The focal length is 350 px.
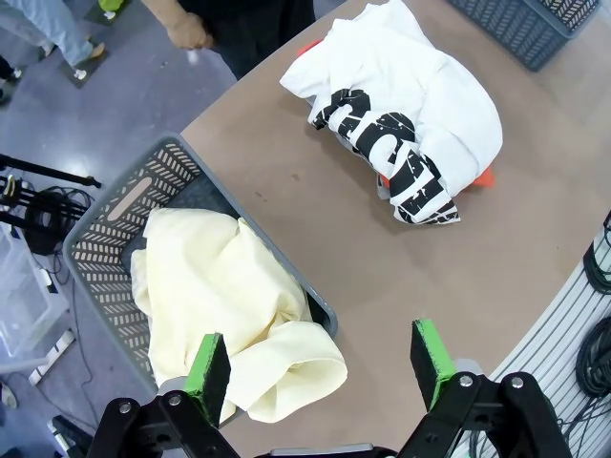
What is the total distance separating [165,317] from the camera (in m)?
0.393

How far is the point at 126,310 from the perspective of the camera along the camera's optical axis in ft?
1.370

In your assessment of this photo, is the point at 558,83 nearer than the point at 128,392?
Yes

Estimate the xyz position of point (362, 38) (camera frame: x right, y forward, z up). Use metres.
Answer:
(0.075, 0.397, 0.247)

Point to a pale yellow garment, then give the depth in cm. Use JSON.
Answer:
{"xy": [220, 305], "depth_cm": 36.5}

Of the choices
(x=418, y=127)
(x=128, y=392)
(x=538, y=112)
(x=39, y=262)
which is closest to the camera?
(x=418, y=127)

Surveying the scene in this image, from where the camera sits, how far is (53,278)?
4.775 ft

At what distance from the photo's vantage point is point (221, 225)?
1.353 ft

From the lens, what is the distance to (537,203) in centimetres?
44.8

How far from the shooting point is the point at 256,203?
1.609 feet

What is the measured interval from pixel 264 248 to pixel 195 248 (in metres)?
0.091

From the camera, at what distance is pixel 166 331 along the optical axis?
391 mm

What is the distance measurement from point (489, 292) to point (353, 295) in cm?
19.8

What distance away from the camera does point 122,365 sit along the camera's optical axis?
1.361 meters

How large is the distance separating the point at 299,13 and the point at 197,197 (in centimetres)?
62.4

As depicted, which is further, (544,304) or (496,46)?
(496,46)

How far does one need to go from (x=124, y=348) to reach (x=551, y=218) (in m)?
0.625

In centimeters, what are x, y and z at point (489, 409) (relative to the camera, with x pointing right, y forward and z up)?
(5.5, 8.3, -5.4)
